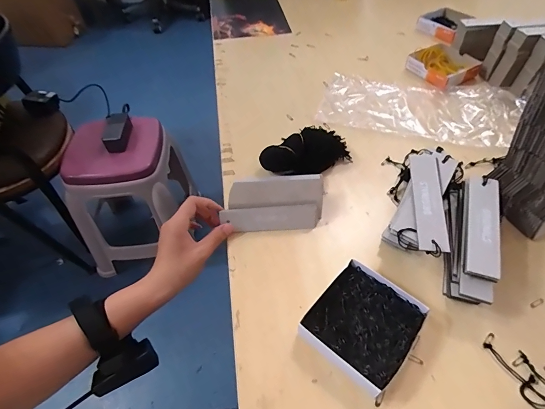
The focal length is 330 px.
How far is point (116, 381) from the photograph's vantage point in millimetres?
382

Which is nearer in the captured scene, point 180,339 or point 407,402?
point 407,402

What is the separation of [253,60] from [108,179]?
21.92 inches

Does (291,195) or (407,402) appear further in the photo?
(291,195)

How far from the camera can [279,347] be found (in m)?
0.35

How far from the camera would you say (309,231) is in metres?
0.44

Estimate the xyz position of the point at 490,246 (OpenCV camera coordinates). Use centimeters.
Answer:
(23.2, 4.4, 35.3)

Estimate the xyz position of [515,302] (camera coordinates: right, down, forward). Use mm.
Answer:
(277, 111, 379)

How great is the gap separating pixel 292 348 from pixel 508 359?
0.22 meters

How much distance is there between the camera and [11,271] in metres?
1.28

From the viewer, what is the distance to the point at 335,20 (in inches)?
34.14

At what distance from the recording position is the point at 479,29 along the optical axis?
2.154 ft

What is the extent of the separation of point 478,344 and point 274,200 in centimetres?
27.9

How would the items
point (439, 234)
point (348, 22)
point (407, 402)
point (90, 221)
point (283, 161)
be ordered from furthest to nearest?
point (90, 221) → point (348, 22) → point (283, 161) → point (439, 234) → point (407, 402)

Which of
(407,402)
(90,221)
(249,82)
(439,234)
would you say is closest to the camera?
(407,402)

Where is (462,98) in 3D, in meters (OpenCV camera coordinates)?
(0.354, -0.198, 0.618)

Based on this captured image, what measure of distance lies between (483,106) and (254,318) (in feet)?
1.80

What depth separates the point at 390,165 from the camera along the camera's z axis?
52.2 centimetres

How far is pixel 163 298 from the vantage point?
401 millimetres

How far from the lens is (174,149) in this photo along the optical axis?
3.985 ft

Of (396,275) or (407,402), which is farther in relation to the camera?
(396,275)

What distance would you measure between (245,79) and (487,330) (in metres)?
0.58

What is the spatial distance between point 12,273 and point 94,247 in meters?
0.38
